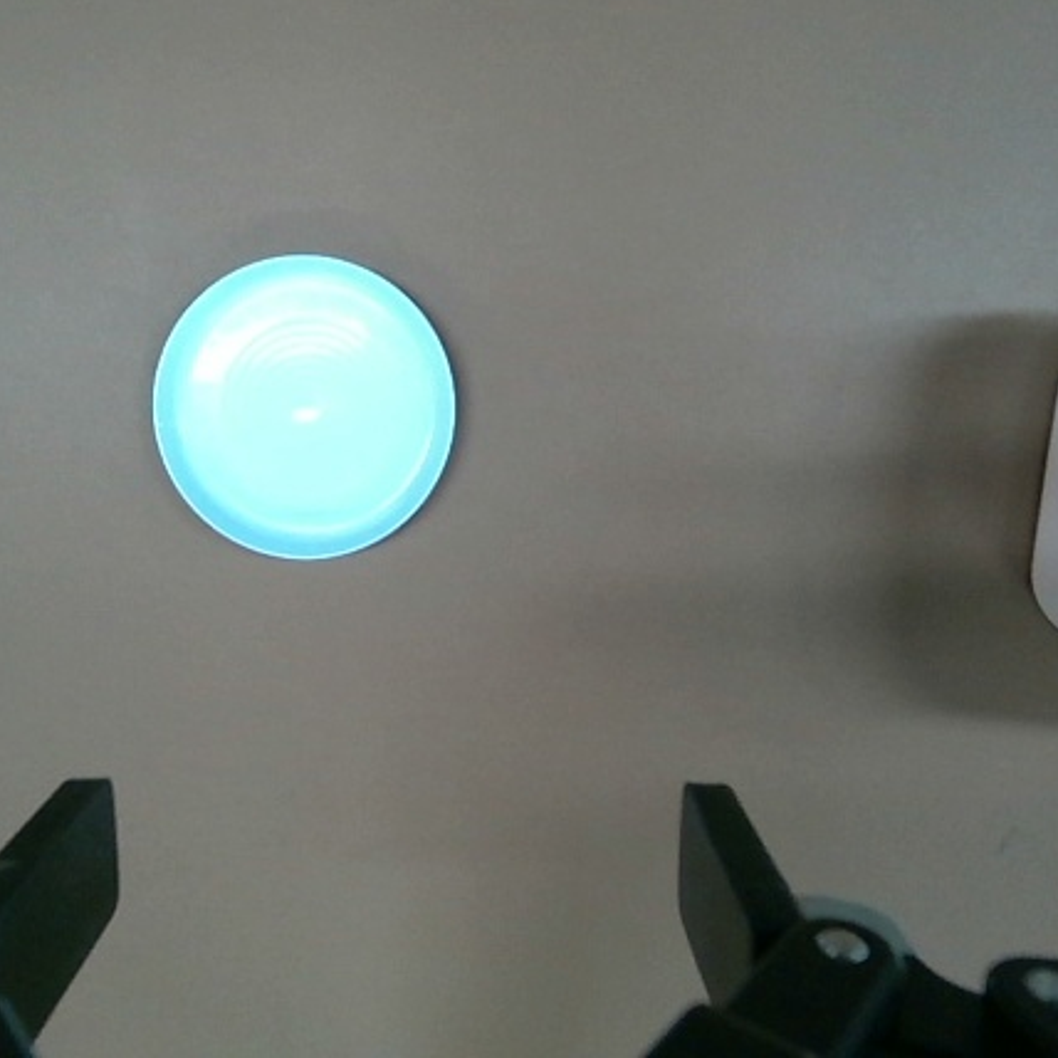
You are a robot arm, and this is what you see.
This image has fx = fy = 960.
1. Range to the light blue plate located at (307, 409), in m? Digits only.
0.598
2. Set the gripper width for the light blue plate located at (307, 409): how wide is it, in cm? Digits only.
18.7
